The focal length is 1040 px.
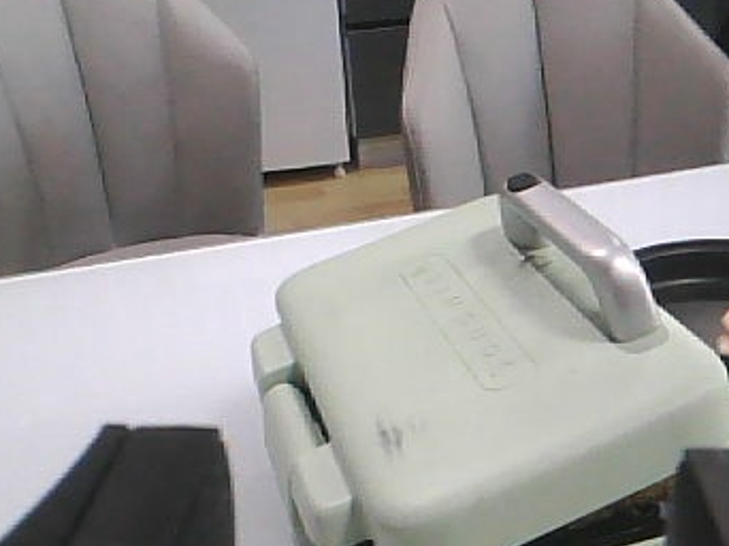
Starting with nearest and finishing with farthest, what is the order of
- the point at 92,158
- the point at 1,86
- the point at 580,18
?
1. the point at 580,18
2. the point at 1,86
3. the point at 92,158

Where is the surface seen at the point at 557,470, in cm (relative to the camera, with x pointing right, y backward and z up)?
(7.7, -41.1, -7.8)

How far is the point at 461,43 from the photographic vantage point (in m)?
1.436

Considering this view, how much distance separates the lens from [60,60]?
171.6 centimetres

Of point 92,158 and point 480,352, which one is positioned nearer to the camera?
point 480,352

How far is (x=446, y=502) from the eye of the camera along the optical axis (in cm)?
40.8

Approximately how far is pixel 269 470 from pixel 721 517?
0.533m

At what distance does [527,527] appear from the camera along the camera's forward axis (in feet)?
1.360

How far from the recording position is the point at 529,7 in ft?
4.857

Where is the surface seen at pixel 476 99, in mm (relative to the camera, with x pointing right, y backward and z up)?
(156, -1447, 242)

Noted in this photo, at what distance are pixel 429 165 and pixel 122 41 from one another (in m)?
0.643

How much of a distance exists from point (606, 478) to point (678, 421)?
3.8 cm

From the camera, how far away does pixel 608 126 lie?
4.862 ft

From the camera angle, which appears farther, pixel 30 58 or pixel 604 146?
pixel 30 58

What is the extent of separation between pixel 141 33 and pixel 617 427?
147.2 cm

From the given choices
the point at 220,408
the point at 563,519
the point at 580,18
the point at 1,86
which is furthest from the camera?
the point at 1,86

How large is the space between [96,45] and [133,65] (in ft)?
0.205

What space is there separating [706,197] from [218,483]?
0.938m

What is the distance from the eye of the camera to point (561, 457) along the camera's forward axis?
412 millimetres

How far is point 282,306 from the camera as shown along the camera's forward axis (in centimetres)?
59.1

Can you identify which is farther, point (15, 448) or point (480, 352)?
point (15, 448)

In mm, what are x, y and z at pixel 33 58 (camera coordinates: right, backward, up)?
(-513, -1686, 334)

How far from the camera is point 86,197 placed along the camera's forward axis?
5.779 feet
